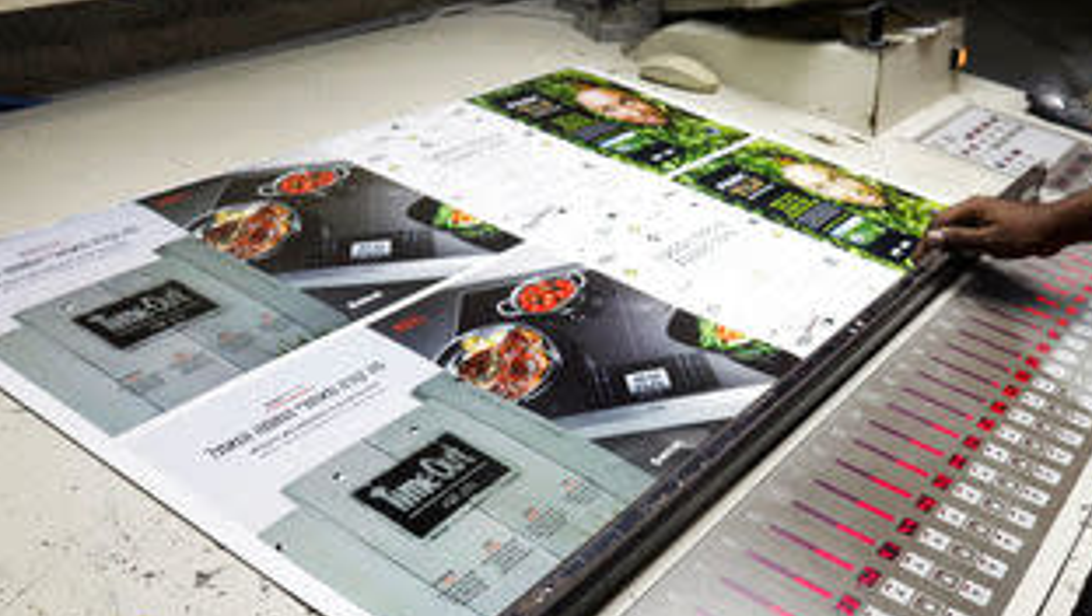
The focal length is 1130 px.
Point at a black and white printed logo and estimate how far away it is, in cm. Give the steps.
Location: (432, 484)
Edge pixels: (369, 505), (498, 463)
Apparent size = √((498 - 369)² + (505 - 463)²) = 136 px
Physical size ≈ 10.2 cm
Distance = focal length × physical size / apparent size = 1130 × 10.2 / 136 = 84.8 cm
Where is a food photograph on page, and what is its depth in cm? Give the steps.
Location: (589, 355)
Edge pixels: (390, 313), (757, 397)
Apparent size = √((757 - 390)² + (397 - 313)²) = 376 px
Physical size ≈ 33.5 cm
Distance = focal length × physical size / apparent size = 1130 × 33.5 / 376 = 100.7 cm
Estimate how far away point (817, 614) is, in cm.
80.9
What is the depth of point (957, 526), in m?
0.90
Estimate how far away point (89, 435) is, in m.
0.86
